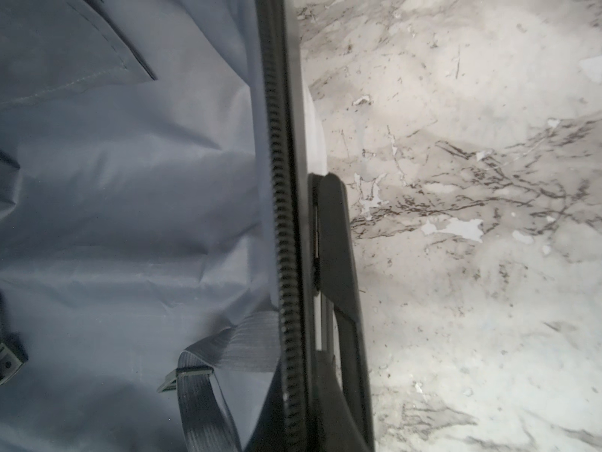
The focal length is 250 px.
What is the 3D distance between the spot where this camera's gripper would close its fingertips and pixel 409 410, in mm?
106

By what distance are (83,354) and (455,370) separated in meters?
0.273

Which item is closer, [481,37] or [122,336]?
[481,37]

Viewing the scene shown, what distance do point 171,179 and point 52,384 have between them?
0.184m

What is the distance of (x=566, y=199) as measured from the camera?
5.58 inches

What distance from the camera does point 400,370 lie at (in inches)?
6.24

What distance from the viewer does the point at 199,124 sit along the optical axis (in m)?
0.188

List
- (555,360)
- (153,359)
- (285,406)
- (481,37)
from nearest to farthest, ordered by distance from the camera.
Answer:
(285,406) < (555,360) < (481,37) < (153,359)

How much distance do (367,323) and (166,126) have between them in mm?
196

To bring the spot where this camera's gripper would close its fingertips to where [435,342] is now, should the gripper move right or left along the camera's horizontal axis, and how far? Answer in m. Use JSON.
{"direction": "right", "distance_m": 0.082}

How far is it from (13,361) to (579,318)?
399mm

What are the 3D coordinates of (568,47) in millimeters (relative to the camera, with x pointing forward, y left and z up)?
(147, -153, 95)

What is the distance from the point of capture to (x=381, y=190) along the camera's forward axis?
0.556 ft

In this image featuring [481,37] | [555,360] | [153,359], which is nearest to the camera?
[555,360]

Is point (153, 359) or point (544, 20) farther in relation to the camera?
point (153, 359)

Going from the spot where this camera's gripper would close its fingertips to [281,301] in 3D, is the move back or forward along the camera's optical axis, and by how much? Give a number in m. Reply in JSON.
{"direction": "back", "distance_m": 0.030}

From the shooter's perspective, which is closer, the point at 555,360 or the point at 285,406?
the point at 285,406

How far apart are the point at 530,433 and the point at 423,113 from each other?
18.0 centimetres

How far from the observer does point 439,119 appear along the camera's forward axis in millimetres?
164

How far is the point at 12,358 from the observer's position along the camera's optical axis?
8.10 inches

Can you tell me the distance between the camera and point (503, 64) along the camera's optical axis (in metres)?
0.156

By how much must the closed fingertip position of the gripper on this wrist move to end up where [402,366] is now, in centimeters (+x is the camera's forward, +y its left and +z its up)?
(6.3, -6.4, -3.1)

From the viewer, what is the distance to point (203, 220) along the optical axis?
0.191 m

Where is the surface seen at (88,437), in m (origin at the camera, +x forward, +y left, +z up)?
(0.185, 0.158, -0.146)

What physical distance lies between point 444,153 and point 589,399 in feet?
0.462

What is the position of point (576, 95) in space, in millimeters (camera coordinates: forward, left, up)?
(144, -154, 68)

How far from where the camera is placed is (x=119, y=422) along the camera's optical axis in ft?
0.608
